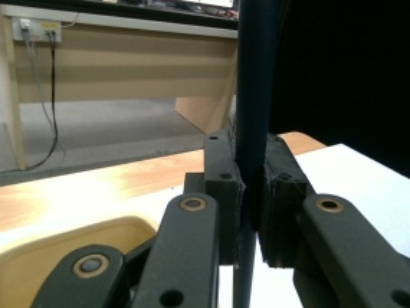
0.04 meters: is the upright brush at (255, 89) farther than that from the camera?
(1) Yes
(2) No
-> (1) Yes
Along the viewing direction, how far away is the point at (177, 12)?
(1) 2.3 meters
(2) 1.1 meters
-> (2) 1.1 meters
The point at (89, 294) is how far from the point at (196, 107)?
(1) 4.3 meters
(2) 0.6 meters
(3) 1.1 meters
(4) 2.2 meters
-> (4) 2.2 meters
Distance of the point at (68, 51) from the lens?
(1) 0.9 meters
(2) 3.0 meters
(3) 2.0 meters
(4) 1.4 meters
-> (4) 1.4 meters
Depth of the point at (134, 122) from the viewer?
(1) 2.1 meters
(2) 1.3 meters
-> (1) 2.1 meters
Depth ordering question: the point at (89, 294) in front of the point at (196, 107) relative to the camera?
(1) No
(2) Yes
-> (2) Yes
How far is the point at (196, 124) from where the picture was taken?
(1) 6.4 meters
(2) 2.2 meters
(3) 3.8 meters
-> (2) 2.2 meters
